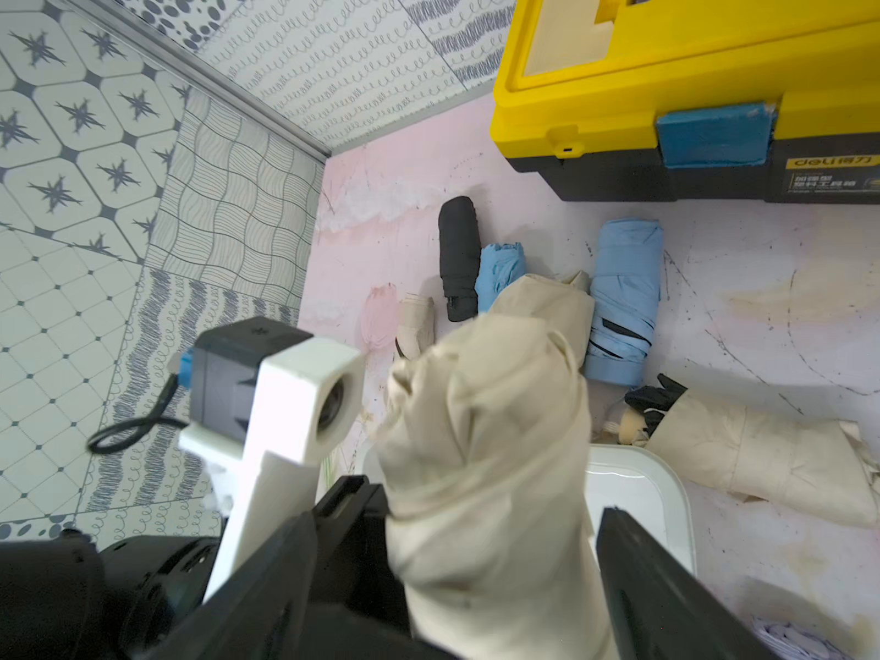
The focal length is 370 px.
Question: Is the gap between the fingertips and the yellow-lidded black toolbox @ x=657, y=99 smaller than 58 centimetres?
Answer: yes

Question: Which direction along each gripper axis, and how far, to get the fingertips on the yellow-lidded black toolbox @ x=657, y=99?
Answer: right: 13.8 centimetres, then up: 10.3 centimetres, then forward: 22.9 centimetres

